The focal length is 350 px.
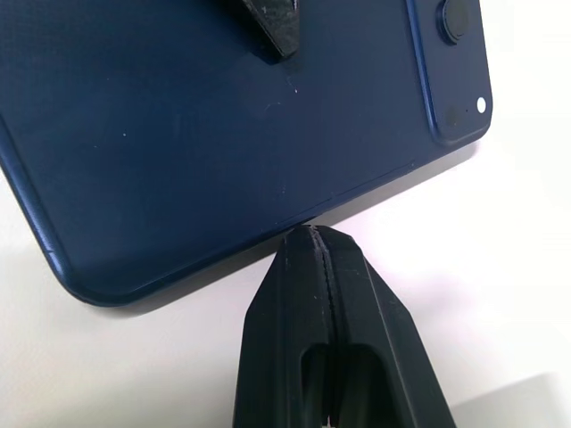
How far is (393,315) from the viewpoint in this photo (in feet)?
0.21

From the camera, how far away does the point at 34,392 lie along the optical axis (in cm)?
8.1

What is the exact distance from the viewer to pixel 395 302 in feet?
0.22

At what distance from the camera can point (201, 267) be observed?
0.08 metres

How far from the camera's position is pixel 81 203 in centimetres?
7.4

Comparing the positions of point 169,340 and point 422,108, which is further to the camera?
point 422,108

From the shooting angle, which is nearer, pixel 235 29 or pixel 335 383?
pixel 335 383

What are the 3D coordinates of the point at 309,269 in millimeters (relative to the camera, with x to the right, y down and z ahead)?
(6, 11, 70)

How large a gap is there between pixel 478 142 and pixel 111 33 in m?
0.15

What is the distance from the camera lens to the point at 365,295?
6.4 centimetres

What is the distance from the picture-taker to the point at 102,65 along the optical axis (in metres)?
0.08

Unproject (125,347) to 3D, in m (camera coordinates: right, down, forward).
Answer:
(-0.039, 0.034, 0.089)

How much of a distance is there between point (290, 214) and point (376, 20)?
72mm

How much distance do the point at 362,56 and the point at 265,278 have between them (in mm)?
79

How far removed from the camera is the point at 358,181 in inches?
4.19

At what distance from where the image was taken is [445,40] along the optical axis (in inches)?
5.12

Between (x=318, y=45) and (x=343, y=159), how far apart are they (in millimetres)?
33

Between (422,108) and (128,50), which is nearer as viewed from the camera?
(128,50)

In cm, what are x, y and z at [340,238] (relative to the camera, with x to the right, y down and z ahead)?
(1.4, 0.6, 8.3)

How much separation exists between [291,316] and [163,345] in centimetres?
4.8

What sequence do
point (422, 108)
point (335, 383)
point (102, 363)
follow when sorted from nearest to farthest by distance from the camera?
point (335, 383) → point (102, 363) → point (422, 108)

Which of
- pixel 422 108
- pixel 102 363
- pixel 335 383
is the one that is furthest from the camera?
pixel 422 108
